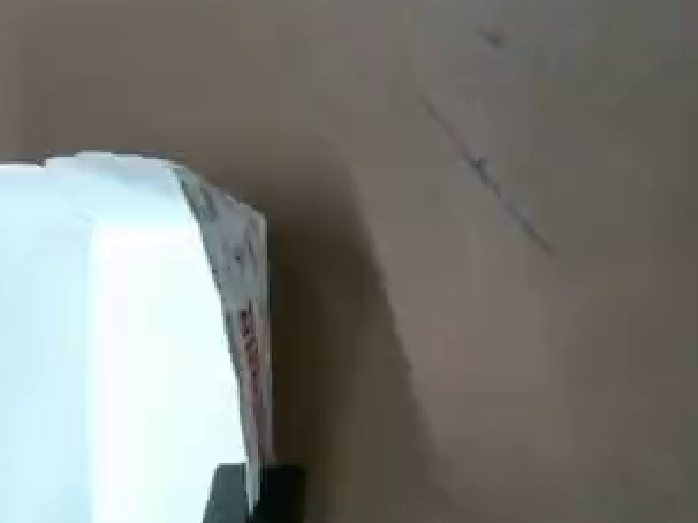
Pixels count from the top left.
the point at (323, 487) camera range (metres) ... 0.205
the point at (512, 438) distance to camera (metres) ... 0.187
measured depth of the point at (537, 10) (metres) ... 0.167
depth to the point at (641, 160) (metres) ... 0.167
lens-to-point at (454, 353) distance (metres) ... 0.188
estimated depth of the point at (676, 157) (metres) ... 0.165
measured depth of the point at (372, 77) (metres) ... 0.181
